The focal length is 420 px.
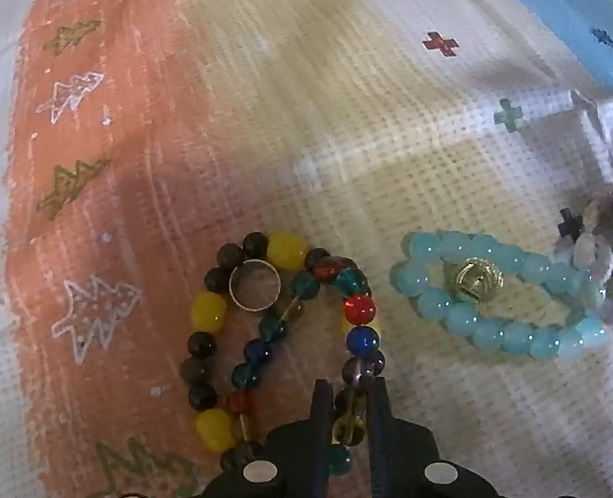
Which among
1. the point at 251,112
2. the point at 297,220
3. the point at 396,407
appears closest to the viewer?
the point at 396,407

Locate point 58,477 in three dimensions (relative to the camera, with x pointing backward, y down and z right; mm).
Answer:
(-114, 78, -92)

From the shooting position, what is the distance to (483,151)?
0.16 m

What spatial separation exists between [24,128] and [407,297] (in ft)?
0.71

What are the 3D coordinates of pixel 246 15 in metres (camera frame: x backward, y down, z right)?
(-0.211, -0.134, -0.037)

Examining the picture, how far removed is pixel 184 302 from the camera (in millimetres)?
144

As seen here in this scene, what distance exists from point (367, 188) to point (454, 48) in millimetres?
101

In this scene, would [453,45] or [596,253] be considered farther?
[453,45]

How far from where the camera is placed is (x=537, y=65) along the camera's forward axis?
18.4 cm

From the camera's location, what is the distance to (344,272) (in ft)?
0.46

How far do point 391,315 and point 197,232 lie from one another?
0.253 ft

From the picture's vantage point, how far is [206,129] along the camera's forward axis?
174 mm

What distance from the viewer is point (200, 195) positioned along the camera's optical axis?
0.16 meters

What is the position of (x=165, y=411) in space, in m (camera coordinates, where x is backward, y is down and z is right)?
(-0.128, 0.053, -0.049)

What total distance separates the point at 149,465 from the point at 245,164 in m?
0.12

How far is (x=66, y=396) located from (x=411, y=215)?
0.475ft

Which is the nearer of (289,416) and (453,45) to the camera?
(289,416)

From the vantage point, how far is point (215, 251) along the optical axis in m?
0.15

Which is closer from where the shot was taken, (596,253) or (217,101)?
(596,253)

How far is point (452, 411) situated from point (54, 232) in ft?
0.56

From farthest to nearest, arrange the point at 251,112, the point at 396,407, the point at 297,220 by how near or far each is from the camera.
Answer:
the point at 251,112 → the point at 297,220 → the point at 396,407

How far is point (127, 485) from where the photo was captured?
0.12m

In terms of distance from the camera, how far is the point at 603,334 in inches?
4.97
